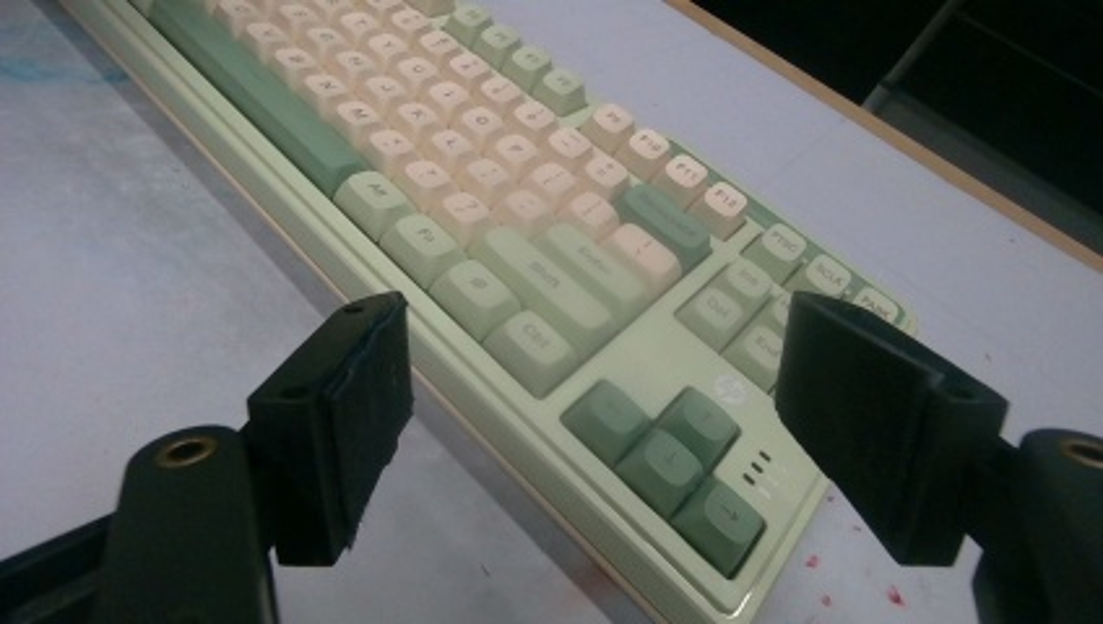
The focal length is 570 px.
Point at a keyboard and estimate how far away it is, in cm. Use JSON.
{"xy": [464, 183], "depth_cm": 19.6}
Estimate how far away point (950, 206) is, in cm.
35.9
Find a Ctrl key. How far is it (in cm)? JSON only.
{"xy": [526, 344], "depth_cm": 15.6}
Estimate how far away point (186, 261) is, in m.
0.17
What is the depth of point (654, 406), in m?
0.16
